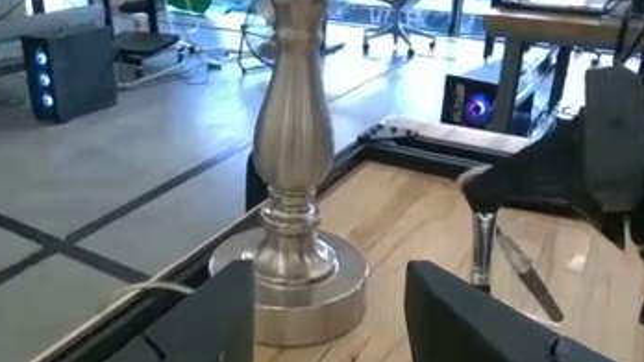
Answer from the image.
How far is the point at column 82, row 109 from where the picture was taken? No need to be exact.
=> 11 feet
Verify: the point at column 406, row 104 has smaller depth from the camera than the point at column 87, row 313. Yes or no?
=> No
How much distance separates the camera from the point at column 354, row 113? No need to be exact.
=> 11 feet
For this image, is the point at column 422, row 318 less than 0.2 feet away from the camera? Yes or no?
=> No
